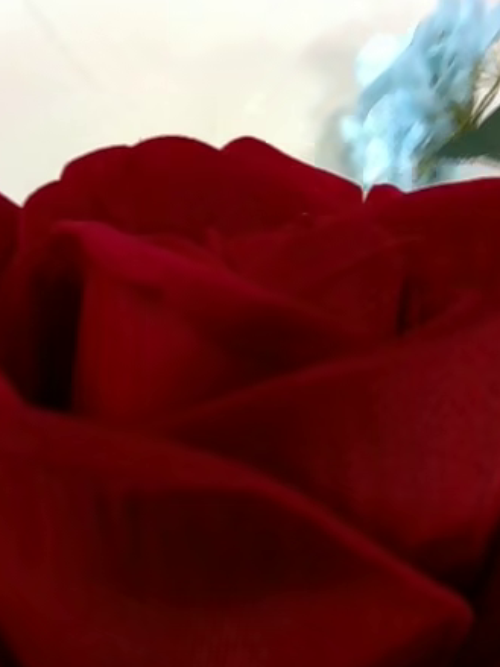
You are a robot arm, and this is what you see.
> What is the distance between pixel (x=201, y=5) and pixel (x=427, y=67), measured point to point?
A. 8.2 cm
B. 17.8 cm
B. 17.8 cm
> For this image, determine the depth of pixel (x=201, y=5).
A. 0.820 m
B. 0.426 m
B. 0.426 m
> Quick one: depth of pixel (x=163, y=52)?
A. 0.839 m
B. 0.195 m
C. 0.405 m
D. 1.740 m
C. 0.405 m
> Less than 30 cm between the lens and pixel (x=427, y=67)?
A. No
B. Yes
A. No
